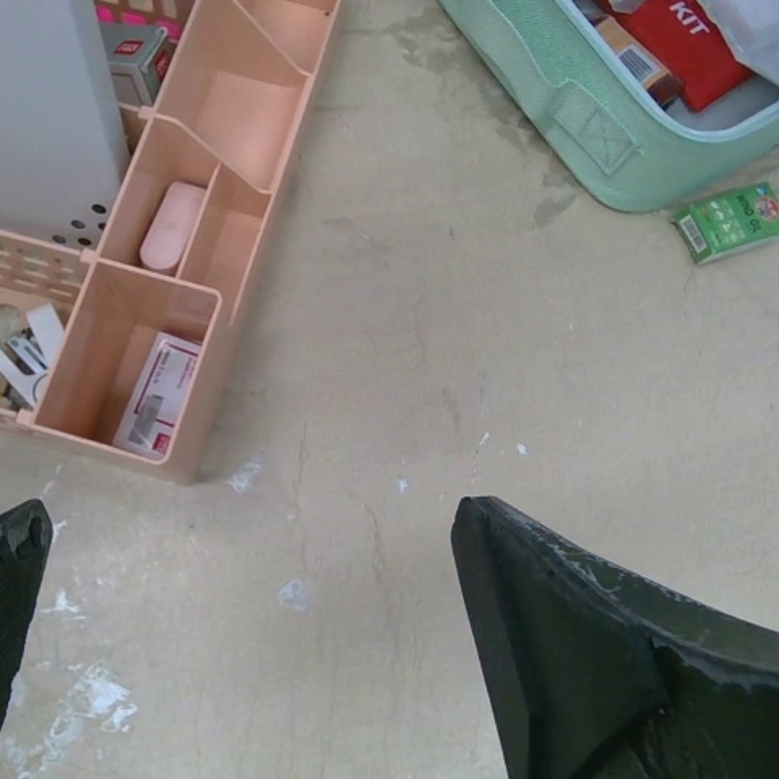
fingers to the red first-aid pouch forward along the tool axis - 0.350 m.
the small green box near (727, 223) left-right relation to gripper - Right.
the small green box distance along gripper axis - 0.269 m.
